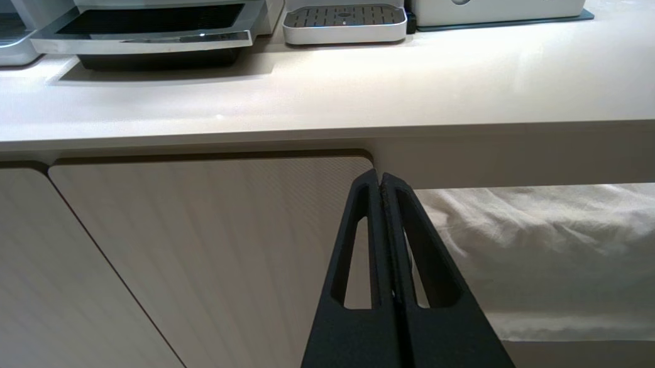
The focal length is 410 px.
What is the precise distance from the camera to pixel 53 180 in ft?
1.710

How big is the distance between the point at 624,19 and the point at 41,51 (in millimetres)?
873

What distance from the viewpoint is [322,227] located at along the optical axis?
1.844 ft

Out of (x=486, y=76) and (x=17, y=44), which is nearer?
(x=486, y=76)

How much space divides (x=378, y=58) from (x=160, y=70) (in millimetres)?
314

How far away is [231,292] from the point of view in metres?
0.682

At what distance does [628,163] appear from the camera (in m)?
0.479

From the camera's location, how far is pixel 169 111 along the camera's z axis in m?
0.514

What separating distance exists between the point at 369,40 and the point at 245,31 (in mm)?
189

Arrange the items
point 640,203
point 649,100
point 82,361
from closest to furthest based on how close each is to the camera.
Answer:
point 649,100 < point 640,203 < point 82,361

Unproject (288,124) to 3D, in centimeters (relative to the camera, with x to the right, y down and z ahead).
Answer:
(-4.5, -6.8, 47.3)

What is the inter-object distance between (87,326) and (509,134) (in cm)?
81.6

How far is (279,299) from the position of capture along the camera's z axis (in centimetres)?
69.0

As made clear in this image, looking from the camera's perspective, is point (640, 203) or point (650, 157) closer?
point (650, 157)

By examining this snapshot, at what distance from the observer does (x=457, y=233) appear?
2.521 ft

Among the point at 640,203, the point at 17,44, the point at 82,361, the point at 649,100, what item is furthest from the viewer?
the point at 82,361

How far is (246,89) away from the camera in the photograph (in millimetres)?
544

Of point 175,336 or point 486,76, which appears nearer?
point 486,76

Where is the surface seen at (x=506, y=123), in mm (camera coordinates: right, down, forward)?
(201, -68, 450)

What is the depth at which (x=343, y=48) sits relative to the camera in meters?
0.624

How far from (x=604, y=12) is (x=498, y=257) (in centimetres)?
46.5

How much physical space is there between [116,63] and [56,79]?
8.8cm

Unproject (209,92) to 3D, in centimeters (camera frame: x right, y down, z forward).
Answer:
(-15.3, -11.9, 54.4)
